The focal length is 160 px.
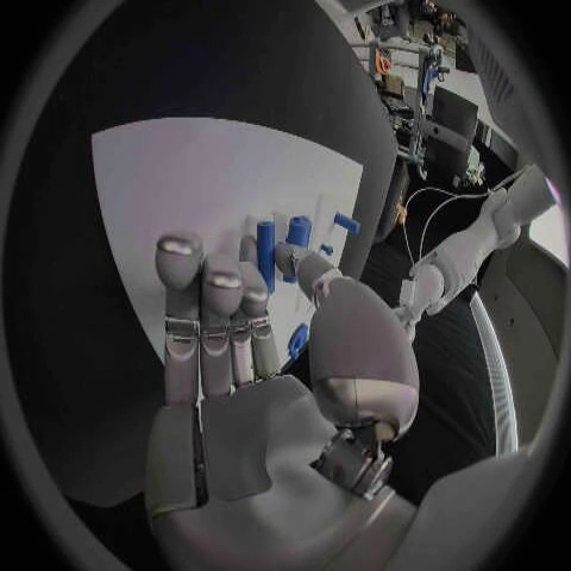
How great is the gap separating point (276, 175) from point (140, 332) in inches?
6.77

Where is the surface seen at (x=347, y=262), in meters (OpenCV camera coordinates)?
(0.202, -0.055, 0.455)

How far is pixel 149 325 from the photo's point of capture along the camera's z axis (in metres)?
0.107

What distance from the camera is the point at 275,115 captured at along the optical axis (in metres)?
0.114

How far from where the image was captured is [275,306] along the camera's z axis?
0.238 metres

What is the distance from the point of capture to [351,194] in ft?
0.915

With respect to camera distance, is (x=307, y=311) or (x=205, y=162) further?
(x=307, y=311)

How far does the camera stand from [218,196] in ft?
0.371

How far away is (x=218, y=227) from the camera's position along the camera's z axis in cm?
12.5

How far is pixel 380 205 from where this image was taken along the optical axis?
506 millimetres

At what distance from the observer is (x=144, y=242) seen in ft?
0.278

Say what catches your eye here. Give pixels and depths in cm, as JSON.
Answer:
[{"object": "board", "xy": [180, 179], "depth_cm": 8.7}]

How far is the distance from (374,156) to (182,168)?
410 mm

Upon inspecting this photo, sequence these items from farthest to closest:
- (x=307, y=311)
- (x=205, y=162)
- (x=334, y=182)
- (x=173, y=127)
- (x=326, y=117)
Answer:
(x=307, y=311) > (x=334, y=182) > (x=326, y=117) > (x=205, y=162) > (x=173, y=127)

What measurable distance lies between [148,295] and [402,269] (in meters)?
2.706

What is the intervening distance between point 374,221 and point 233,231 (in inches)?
22.41

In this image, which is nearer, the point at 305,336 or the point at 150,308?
the point at 150,308

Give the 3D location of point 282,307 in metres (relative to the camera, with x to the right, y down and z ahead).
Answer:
(0.003, 0.029, 0.256)
